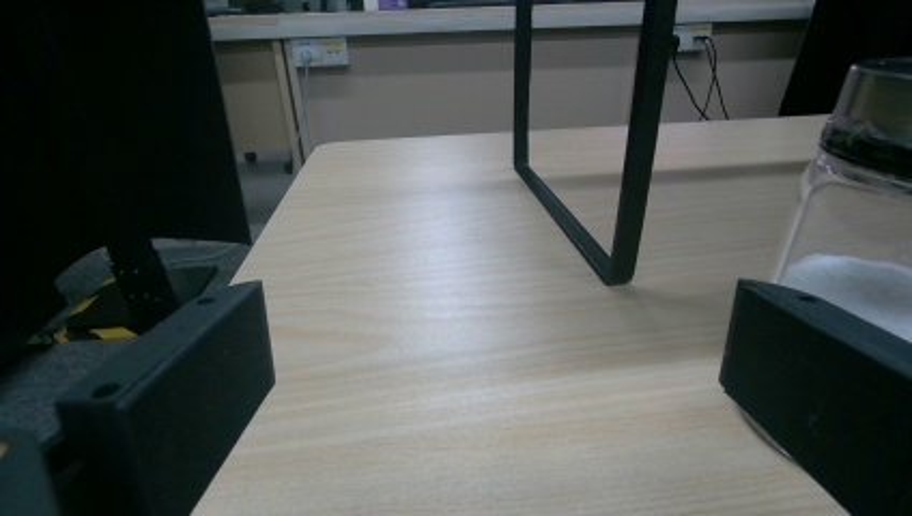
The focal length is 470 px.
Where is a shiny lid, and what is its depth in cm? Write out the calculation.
Location: (865, 136)
Edge pixels: (866, 63), (866, 166)
Size in the image = 166 - 63 = 103 px
Real size ≈ 2.3 cm
Distance from the camera = focal length · real size / size in the image = 470 · 2.3 / 103 = 10.5 cm
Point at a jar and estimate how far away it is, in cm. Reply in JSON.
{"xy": [824, 267], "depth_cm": 11.5}
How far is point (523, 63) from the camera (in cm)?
33.7
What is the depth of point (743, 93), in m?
1.629
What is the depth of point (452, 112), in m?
1.583
